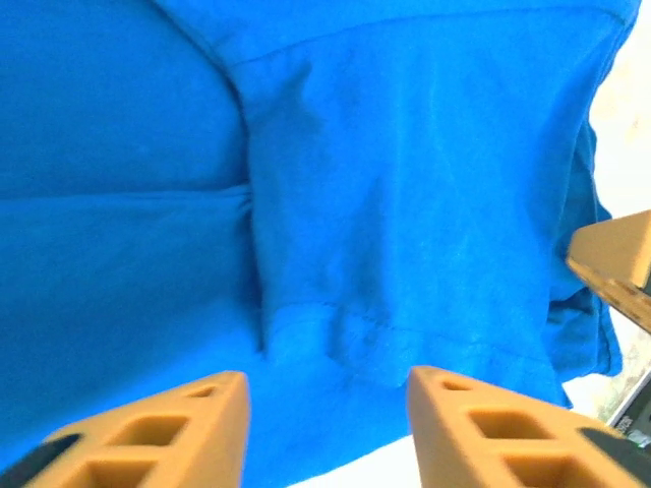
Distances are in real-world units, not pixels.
Tell me the distance between the spot at pixel (528, 70) and the spot at pixel (398, 416).
That's roughly 16.0 centimeters.
Tell me the distance between the spot at pixel (584, 422) and the spot at pixel (103, 175).
That's roughly 11.7 centimeters.
Tell me the distance between the spot at pixel (264, 40) and the spot at pixel (419, 393).
That's roughly 10.5 centimeters.
Tell me which of the spot at pixel (528, 70) and the spot at pixel (584, 422) is more distant from the lens.
The spot at pixel (528, 70), by depth.
